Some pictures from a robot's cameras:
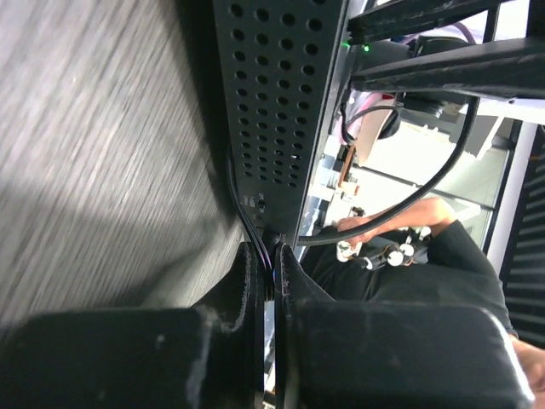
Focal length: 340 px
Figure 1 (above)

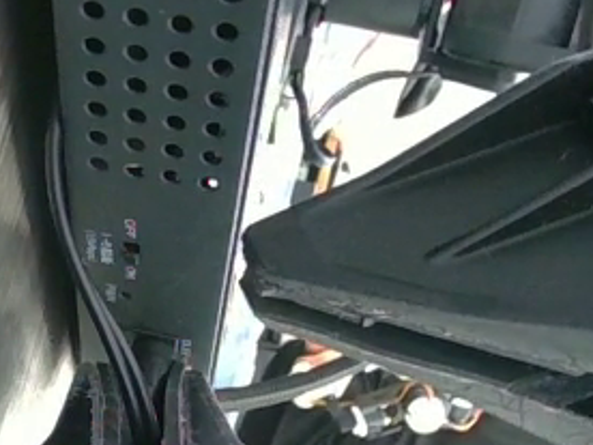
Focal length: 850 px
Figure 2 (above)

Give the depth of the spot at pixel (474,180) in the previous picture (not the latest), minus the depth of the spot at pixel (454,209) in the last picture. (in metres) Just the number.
3.03

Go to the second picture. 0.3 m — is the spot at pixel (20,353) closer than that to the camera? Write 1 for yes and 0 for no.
1

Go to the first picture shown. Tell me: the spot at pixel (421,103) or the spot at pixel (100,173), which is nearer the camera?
spot at pixel (100,173)

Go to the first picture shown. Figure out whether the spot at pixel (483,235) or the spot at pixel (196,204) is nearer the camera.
spot at pixel (196,204)

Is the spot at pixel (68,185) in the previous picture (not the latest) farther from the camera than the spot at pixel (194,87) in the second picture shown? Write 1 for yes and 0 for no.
0

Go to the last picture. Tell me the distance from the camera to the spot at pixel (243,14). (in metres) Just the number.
0.09

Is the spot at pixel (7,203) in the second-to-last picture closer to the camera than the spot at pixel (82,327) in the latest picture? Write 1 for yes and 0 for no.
1

